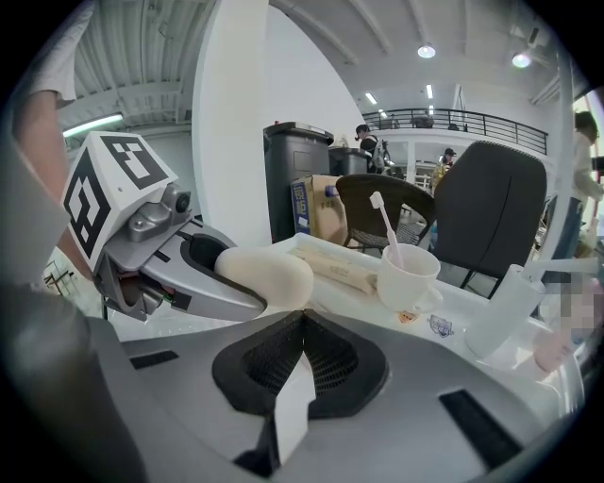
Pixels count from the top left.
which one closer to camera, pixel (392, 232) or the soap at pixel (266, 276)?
The closer one is the soap at pixel (266, 276).
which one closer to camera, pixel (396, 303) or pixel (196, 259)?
The closer one is pixel (196, 259).
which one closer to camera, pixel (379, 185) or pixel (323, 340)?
The closer one is pixel (323, 340).
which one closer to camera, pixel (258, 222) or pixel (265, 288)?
The closer one is pixel (265, 288).
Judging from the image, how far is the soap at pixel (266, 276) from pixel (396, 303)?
I get 0.175 m.
